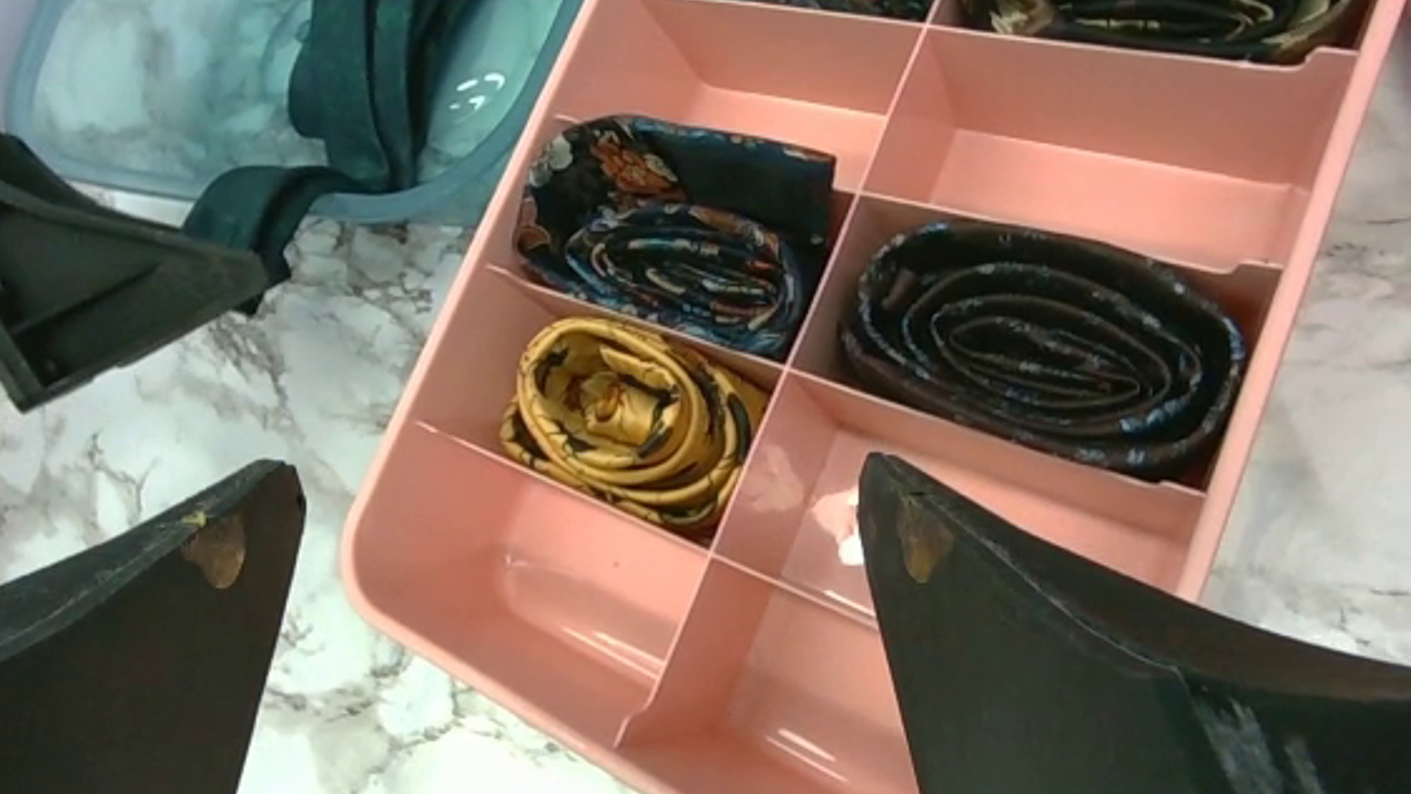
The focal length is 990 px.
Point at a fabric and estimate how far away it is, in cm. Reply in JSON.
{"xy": [1068, 345], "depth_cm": 28.3}
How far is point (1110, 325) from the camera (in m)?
0.272
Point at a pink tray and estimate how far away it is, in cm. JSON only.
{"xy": [716, 672], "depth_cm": 31.5}
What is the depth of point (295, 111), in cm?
49.5
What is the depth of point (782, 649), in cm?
33.1
